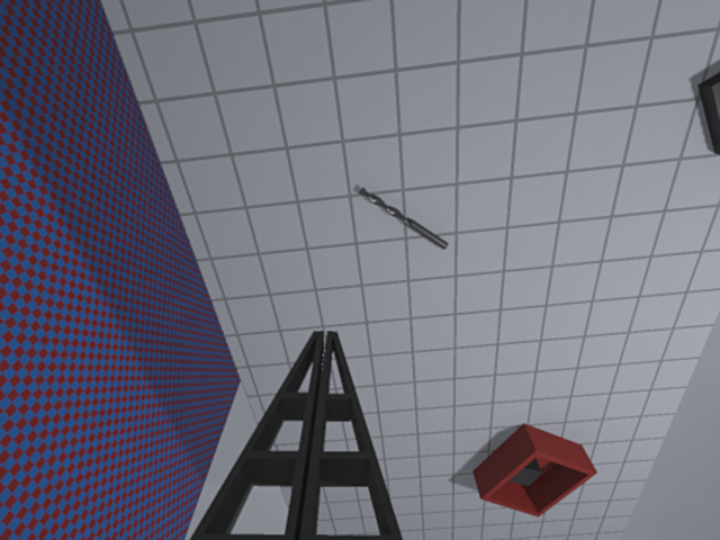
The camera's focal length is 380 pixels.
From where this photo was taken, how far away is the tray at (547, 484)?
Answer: Approx. 53.6cm
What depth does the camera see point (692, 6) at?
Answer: Approx. 27.6cm
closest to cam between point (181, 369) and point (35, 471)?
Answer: Point (35, 471)
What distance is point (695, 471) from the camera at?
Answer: Approx. 171.5cm
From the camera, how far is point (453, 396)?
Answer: Approx. 47.3cm
